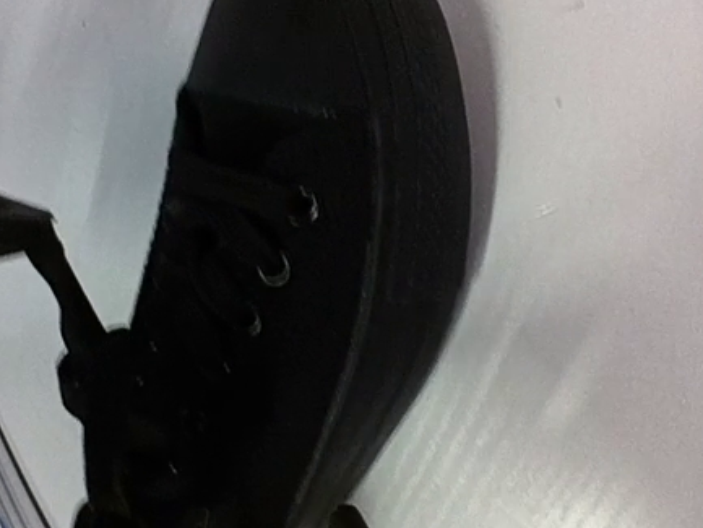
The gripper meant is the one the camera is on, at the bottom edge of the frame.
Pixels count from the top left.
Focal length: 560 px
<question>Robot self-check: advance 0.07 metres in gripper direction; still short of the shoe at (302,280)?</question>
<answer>no</answer>
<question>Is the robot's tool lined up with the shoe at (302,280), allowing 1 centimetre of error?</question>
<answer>no</answer>
